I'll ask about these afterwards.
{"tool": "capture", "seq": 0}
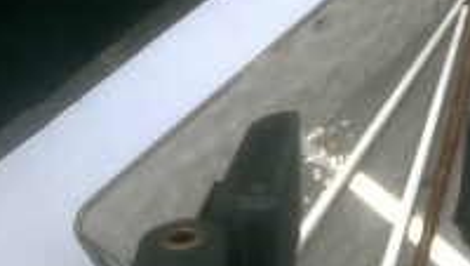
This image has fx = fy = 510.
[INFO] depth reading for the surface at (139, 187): 9.5 inches
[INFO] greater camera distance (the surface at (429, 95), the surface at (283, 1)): the surface at (283, 1)
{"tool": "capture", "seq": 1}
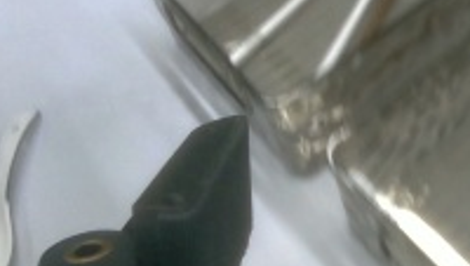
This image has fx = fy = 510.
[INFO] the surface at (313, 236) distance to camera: 10.5 inches
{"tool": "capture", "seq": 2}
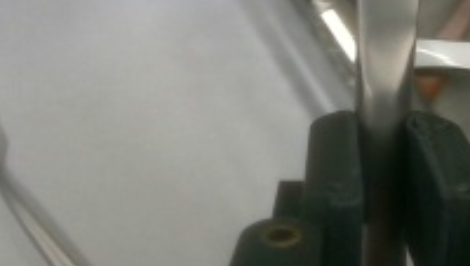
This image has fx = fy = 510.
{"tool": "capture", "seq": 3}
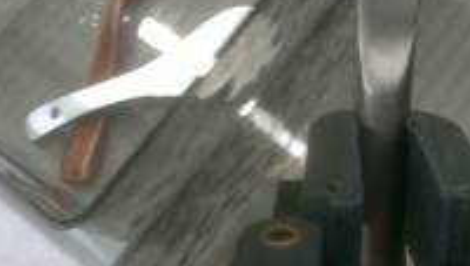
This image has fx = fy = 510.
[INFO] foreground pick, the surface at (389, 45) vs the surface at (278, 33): the surface at (389, 45)
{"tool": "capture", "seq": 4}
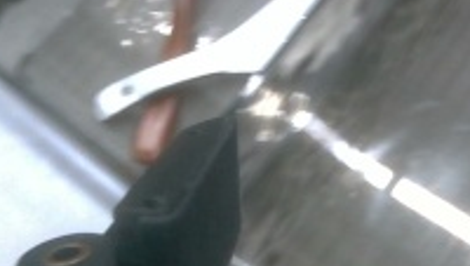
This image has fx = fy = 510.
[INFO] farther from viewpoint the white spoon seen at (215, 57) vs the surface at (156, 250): the white spoon seen at (215, 57)
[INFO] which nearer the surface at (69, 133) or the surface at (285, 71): the surface at (285, 71)
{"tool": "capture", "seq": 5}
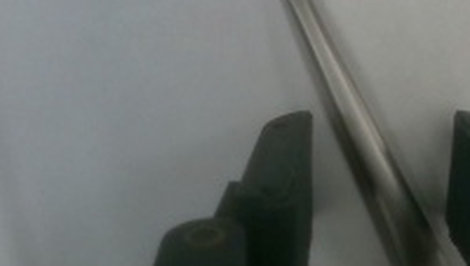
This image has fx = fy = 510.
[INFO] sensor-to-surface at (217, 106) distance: 4.4 inches
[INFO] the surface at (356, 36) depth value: 4.2 inches
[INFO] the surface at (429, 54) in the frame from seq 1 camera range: 10.5 inches
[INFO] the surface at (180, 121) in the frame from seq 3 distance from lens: 7.7 inches
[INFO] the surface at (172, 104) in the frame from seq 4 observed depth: 9.9 inches
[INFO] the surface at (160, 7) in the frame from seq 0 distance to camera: 57.3 inches
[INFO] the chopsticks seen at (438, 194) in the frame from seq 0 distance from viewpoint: 9.5 inches
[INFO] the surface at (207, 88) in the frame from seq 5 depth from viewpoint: 4.5 inches
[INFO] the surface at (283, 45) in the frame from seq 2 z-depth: 9.7 inches
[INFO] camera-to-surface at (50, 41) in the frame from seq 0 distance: 50.3 inches
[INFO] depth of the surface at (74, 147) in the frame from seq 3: 10.6 inches
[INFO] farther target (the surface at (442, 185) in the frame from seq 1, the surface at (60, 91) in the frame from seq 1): the surface at (60, 91) in the frame from seq 1
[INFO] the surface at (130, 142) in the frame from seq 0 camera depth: 13.8 inches
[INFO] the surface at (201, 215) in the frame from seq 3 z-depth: 9.6 inches
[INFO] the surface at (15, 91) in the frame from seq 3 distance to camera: 11.7 inches
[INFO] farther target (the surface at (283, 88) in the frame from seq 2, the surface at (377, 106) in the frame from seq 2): the surface at (283, 88) in the frame from seq 2
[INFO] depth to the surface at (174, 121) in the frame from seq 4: 9.9 inches
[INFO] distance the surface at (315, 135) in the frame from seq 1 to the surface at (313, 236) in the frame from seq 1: 2.1 inches
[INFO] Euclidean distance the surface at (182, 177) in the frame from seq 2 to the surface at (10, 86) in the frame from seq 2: 3.7 inches
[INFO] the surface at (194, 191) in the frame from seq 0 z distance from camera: 10.4 inches
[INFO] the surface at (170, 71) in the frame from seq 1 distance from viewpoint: 13.9 inches
